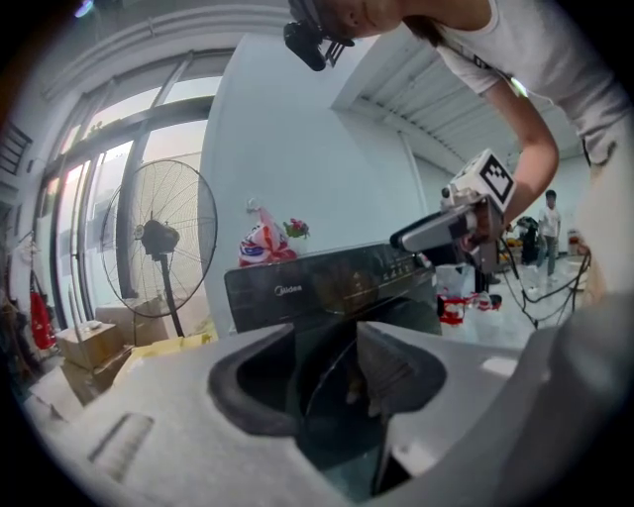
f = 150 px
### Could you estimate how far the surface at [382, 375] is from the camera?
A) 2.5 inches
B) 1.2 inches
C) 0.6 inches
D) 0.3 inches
A

